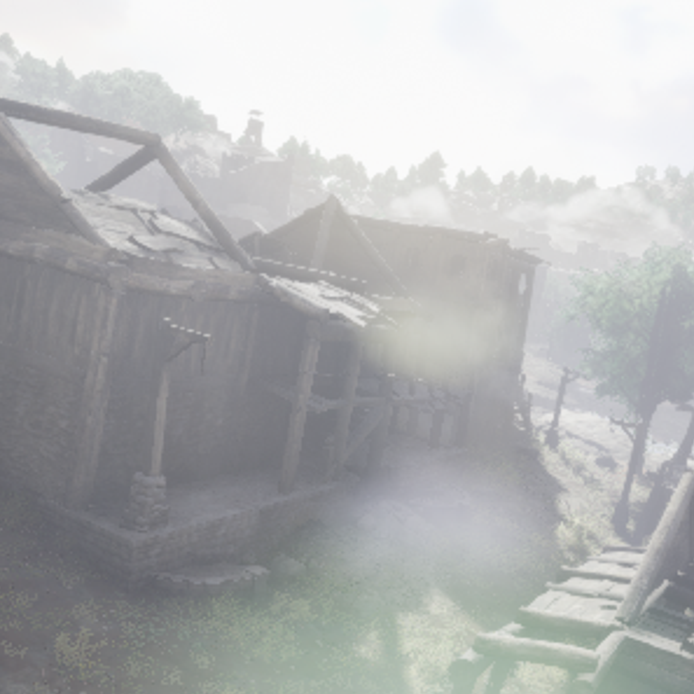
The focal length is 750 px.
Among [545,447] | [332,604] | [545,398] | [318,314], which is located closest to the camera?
[332,604]

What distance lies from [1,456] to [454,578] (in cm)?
1276

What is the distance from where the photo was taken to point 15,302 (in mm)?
19613

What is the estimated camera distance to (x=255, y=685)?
585 inches

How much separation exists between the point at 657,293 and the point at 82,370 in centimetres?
3278

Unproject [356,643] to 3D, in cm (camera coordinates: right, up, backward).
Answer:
(25, -709, -1730)

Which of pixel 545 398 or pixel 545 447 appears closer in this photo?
pixel 545 447

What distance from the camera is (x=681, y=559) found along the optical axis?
20248mm

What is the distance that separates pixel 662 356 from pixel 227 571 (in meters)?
31.0

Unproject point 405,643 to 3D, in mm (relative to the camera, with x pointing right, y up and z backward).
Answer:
(1461, -7334, -17751)

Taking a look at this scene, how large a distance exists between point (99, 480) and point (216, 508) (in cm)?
287

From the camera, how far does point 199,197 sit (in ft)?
75.0

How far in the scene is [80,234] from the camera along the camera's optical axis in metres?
18.7

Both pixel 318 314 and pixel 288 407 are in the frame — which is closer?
pixel 318 314

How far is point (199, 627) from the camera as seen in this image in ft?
52.6

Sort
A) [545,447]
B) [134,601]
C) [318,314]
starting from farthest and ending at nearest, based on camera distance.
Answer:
[545,447] > [318,314] > [134,601]

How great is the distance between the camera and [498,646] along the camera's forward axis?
1411cm

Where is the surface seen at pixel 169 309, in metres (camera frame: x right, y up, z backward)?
(-4.31, 0.83, -19.59)

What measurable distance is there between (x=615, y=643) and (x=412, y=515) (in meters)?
10.6

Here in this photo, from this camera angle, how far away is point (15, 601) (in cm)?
1539

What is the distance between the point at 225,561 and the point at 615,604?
31.3 ft

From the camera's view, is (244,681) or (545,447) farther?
(545,447)

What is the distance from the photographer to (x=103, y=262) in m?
18.1
